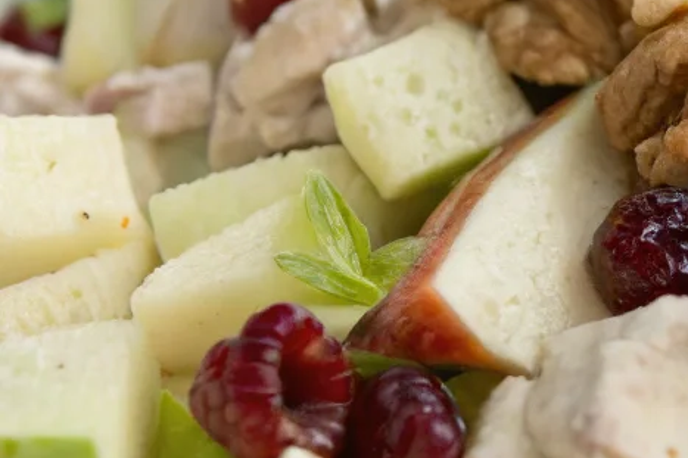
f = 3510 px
[INFO] the apple slice with red peel at column 507, row 251 distance from viewpoint (centimeters): 34.1
[INFO] the apple slice with red peel at column 507, row 251 real width (centimeters): 1.9
